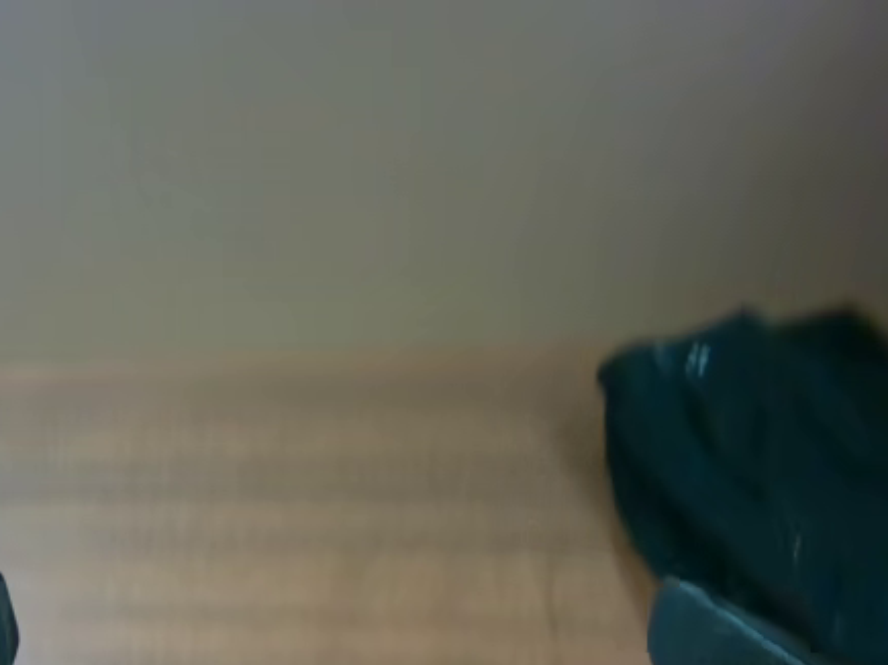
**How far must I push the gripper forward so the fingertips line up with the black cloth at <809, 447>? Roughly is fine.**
22 centimeters

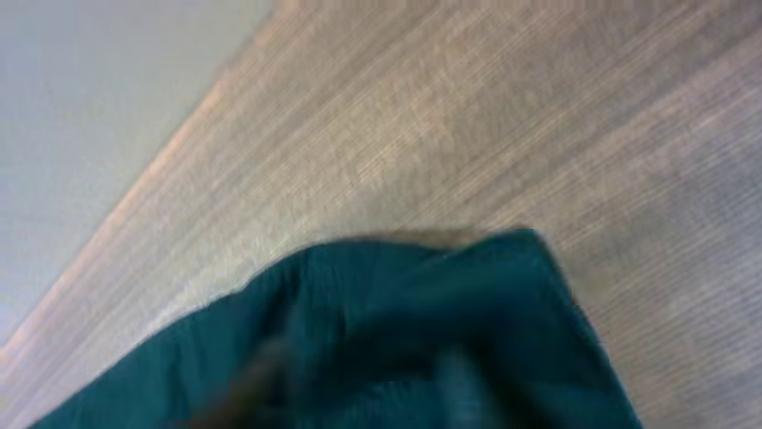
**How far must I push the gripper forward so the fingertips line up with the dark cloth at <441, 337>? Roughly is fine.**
6 centimeters

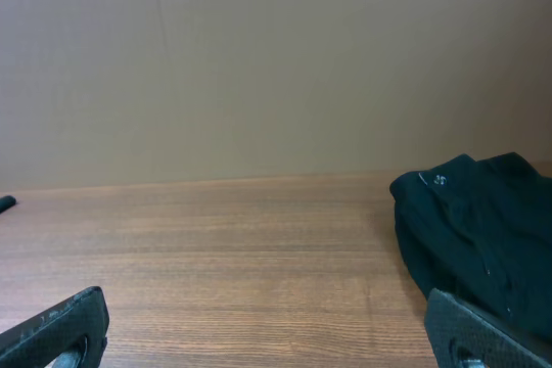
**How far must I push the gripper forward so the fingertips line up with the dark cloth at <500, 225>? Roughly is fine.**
22 centimeters

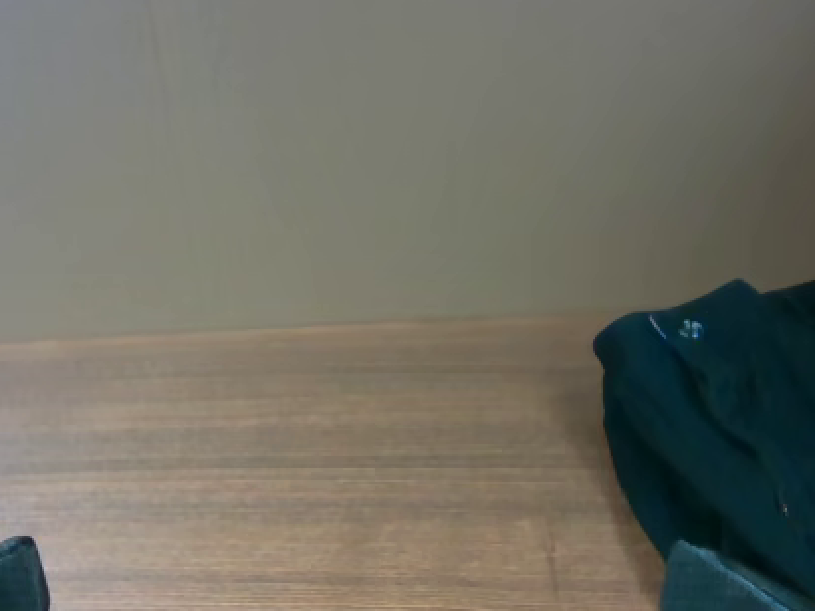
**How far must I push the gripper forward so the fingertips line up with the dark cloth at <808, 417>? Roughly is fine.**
22 centimeters

